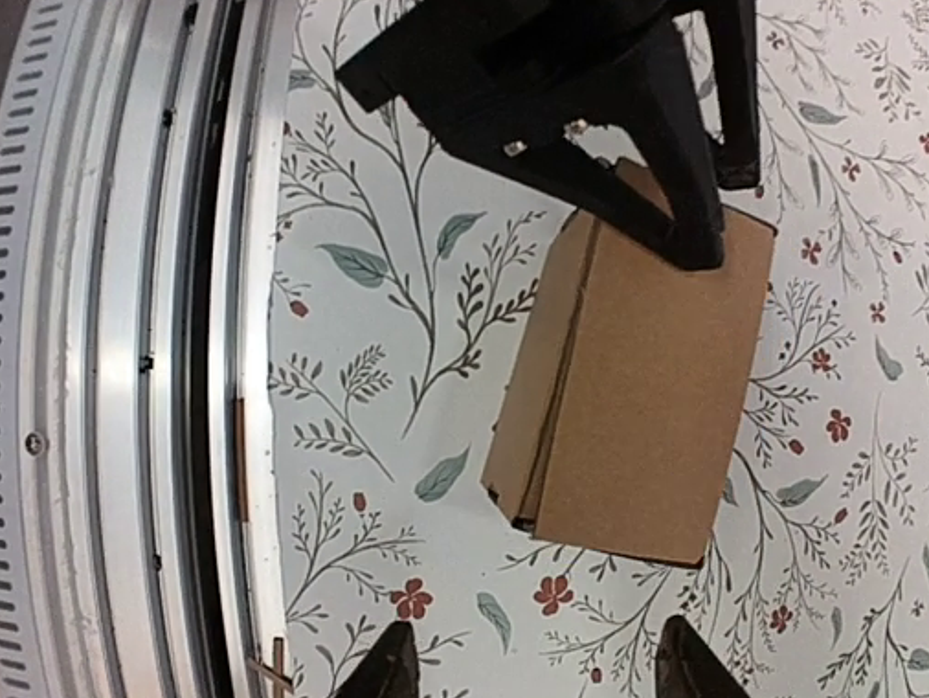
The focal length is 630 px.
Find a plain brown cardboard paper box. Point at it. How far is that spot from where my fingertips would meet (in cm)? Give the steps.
Where the fingertips would meet: pixel (537, 648), depth ~ 9.3 cm
Plain brown cardboard paper box: pixel (623, 410), depth ~ 16.6 cm
Forward = object depth - fingertip depth = 16.6 - 9.3 = 7.3 cm
Right of the fingertips ~ 2.4 cm
Down from the fingertips ~ -3.0 cm
Total distance = sqrt(forward**2 + right**2 + down**2) = sqrt(7.3**2 + 2.4**2 + (-3.0)**2) = 8.2 cm
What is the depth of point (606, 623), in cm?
26.6
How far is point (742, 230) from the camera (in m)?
0.182
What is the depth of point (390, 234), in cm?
27.1
